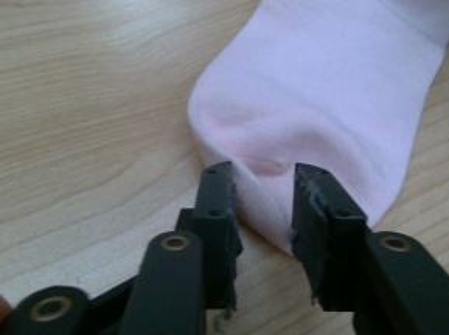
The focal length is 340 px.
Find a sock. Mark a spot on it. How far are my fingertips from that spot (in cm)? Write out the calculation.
Where the fingertips would meet: pixel (258, 208), depth ≈ 11.4 cm
Sock: pixel (308, 96), depth ≈ 11.7 cm
Forward = object depth − fingertip depth = 11.7 − 11.4 = 0.3 cm
Right of the fingertips ≈ 1.8 cm
Down from the fingertips ≈ -3.9 cm
Total distance = √(forward² + right² + down²) = √(0.3² + 1.8² + (-3.9)²) = 4.3 cm
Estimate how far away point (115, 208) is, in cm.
11.2
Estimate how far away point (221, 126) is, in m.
0.11
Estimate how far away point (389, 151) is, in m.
0.12
